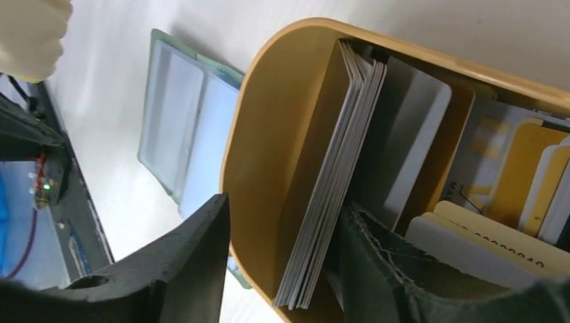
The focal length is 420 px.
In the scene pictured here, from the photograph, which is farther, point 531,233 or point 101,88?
point 101,88

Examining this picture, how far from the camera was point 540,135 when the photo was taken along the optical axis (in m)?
0.109

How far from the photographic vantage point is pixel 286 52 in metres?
0.147

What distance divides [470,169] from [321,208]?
0.048 m

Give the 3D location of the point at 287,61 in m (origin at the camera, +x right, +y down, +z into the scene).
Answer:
(0.001, -0.036, 0.150)

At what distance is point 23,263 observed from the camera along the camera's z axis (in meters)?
0.687

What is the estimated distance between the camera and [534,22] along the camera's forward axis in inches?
5.02

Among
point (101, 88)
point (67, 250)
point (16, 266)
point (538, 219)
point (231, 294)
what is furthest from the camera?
point (16, 266)

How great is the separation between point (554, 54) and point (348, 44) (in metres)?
0.061

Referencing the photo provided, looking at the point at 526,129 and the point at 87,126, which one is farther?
the point at 87,126

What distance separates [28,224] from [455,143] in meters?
0.716

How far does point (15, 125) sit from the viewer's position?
0.256 metres

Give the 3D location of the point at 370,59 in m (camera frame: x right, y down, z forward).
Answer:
(0.027, -0.032, 0.130)

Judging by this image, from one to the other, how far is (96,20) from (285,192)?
340 millimetres

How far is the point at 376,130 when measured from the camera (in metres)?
0.130

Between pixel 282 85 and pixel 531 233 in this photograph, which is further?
pixel 282 85

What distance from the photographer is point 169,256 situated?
0.090 meters

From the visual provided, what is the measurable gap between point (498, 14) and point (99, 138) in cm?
38.0

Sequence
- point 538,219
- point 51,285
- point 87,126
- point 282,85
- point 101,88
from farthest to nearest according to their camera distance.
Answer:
point 51,285
point 87,126
point 101,88
point 282,85
point 538,219

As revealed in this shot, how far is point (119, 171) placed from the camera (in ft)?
1.249

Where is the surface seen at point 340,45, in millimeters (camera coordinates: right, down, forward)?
(18, -37, 135)

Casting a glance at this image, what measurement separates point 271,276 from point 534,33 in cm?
12.1

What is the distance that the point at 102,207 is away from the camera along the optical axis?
41.5 centimetres
